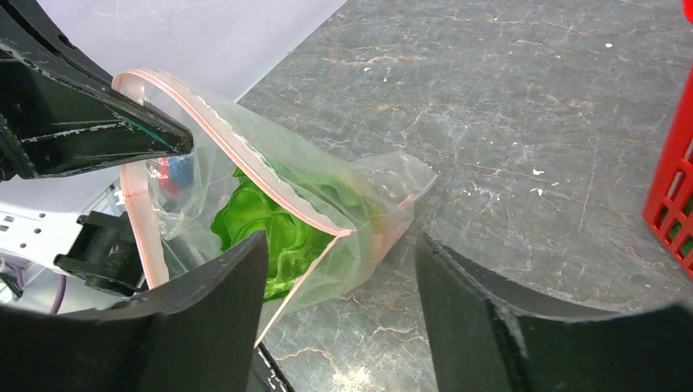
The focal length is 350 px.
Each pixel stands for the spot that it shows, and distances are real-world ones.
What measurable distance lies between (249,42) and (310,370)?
0.606m

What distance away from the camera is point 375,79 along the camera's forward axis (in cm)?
55.5

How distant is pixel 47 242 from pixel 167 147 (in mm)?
269

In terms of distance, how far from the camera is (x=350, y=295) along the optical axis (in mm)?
396

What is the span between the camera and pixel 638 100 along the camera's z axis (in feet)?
1.264

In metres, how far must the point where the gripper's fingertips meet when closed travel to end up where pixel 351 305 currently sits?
0.261

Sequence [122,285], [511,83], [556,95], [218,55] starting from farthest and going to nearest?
[218,55] > [511,83] > [556,95] > [122,285]

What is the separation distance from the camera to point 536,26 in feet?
1.607

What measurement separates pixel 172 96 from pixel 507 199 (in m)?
0.339

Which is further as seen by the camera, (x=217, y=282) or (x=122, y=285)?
(x=122, y=285)

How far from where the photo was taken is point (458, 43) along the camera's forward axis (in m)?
0.528

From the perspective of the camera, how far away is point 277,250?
0.241m

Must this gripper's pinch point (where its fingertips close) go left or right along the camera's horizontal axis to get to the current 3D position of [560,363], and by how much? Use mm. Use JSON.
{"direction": "right", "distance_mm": 34}

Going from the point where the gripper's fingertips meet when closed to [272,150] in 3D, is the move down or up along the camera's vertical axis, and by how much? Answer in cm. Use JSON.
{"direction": "up", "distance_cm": 4.5}

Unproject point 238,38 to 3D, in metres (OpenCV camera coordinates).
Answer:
(-0.206, -0.306, 0.679)

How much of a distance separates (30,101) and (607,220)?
450 millimetres

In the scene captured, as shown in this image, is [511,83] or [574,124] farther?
[511,83]

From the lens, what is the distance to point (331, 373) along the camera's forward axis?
36.2 centimetres

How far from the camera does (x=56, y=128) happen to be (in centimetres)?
19.0

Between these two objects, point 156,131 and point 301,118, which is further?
point 301,118

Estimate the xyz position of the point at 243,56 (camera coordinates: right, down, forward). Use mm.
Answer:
(-203, -281, 704)

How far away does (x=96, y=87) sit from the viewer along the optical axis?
0.184 meters

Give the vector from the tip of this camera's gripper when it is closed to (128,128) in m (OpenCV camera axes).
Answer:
(-0.121, -0.056, 0.049)

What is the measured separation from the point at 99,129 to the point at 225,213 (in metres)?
0.087

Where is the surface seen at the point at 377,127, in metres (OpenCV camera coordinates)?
(0.046, -0.099, 0.504)

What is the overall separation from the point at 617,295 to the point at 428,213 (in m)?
0.188

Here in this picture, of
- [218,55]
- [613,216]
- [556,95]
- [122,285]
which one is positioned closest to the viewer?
[613,216]
